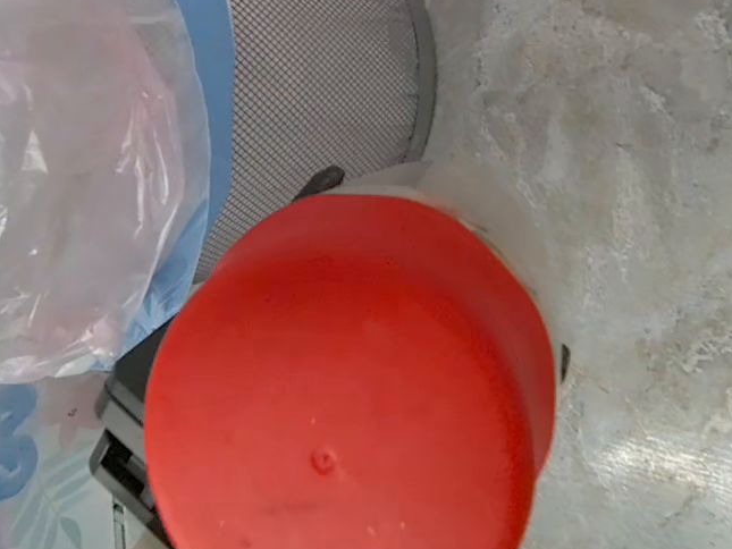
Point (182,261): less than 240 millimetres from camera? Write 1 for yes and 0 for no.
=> 0
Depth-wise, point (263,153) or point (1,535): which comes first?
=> Point (263,153)
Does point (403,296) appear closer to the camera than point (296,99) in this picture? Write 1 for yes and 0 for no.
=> 1
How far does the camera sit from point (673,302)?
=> 388 millimetres
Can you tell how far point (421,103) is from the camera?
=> 458 millimetres
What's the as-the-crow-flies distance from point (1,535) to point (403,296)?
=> 769 millimetres
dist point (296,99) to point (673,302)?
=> 211 millimetres
